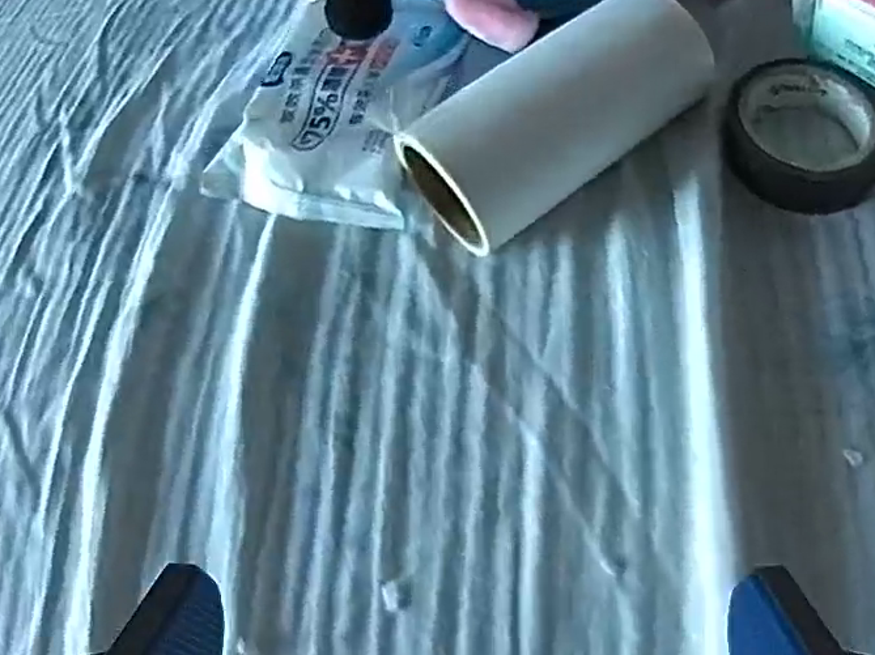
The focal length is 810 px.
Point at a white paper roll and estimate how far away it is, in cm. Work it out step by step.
Pixel: (553, 114)
Endpoints: (518, 52), (605, 172)
Span in pixels = √((605 − 518)² + (172 − 52)²) = 148 px
Real span ≈ 4.5 cm
Distance = focal length × real span / span in pixels = 810 × 4.5 / 148 = 24.6 cm
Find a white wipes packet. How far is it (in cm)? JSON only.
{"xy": [321, 120], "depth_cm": 26.0}
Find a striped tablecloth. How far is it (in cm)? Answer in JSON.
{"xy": [495, 513], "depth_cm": 21.3}
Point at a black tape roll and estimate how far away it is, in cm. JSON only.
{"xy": [808, 134], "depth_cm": 25.1}
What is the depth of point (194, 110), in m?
0.31
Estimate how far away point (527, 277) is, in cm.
24.5
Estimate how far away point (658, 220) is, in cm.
24.5
